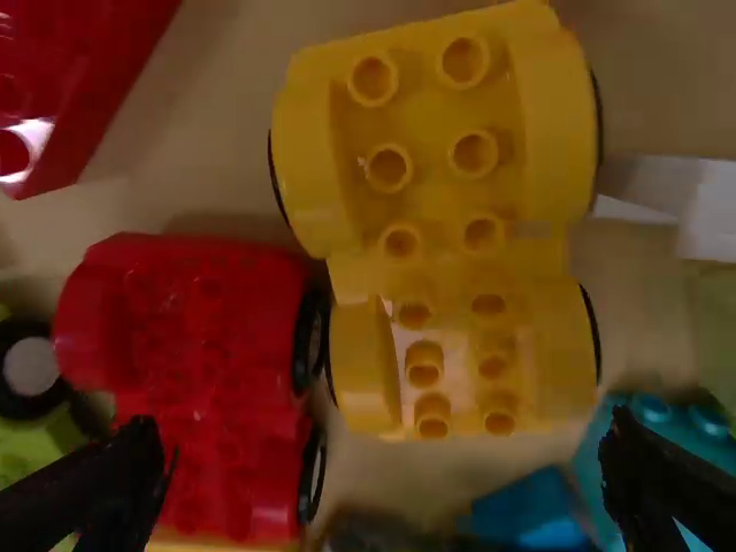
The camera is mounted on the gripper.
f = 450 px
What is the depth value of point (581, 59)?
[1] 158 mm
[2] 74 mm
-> [2]
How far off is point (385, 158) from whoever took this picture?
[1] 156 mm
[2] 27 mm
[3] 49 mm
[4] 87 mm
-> [4]
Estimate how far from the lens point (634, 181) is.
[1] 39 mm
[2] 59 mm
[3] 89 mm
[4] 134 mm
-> [3]
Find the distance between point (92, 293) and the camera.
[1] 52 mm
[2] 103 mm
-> [2]
